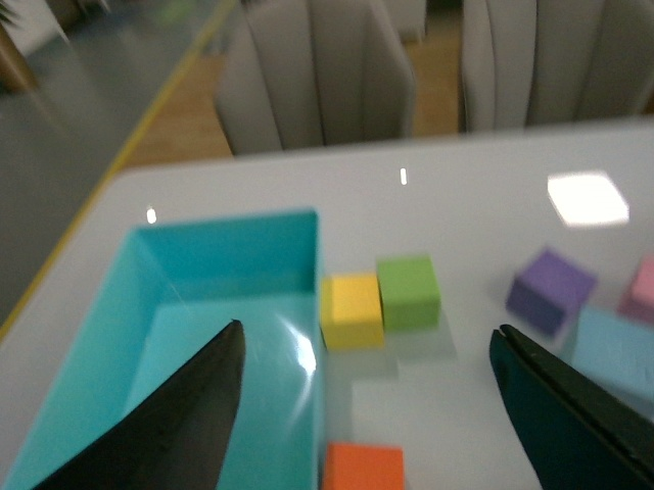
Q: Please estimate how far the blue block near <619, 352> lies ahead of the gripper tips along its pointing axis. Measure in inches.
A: around 7.5 in
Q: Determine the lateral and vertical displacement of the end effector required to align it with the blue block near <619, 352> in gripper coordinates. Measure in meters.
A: 0.256 m to the right, 0.192 m down
